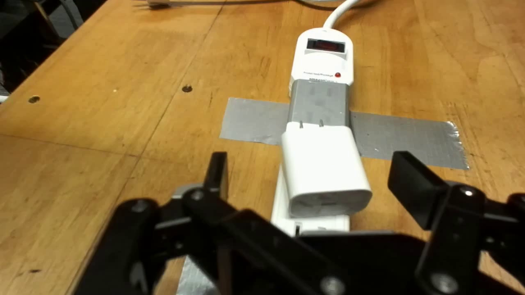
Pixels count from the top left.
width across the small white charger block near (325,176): 4.4 centimeters
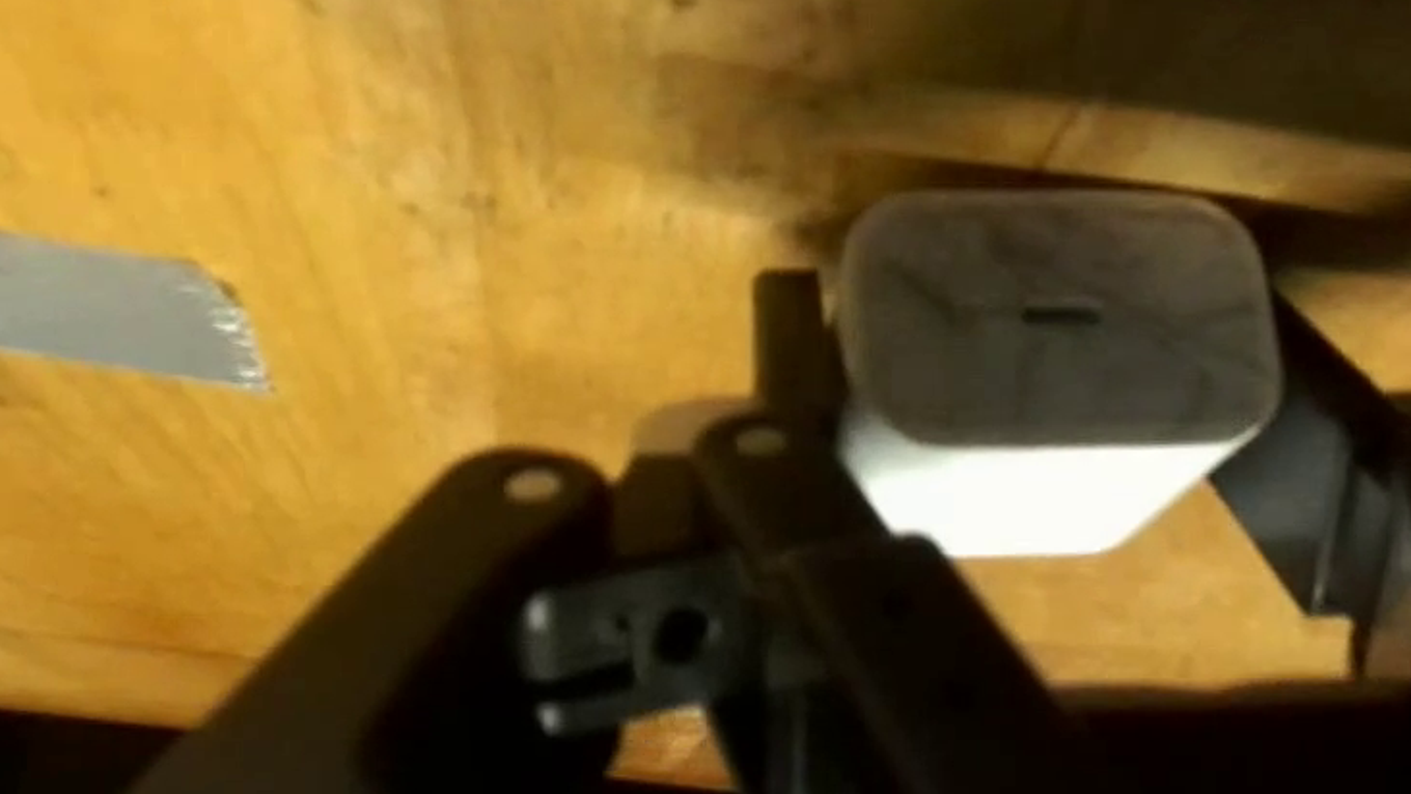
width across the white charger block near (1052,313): 4.3 centimeters
